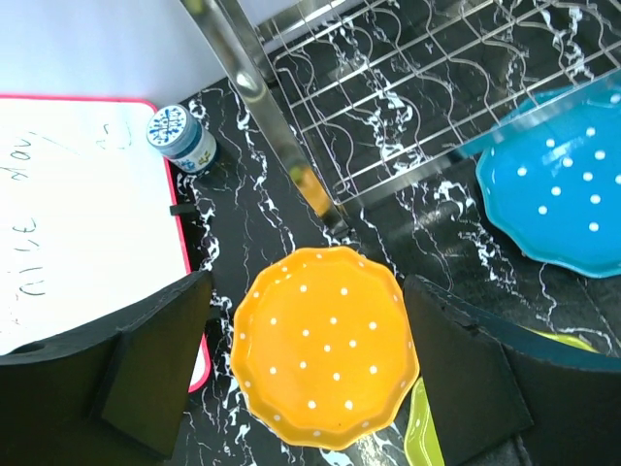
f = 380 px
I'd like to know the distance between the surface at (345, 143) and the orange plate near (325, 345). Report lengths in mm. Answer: about 241 mm
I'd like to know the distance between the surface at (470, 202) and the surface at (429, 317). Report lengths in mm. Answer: about 307 mm
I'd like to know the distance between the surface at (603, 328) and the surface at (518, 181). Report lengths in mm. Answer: about 152 mm
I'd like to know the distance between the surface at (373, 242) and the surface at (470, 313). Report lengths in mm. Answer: about 313 mm
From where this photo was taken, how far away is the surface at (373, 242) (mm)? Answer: about 414 mm
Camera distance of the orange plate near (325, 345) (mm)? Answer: about 385 mm
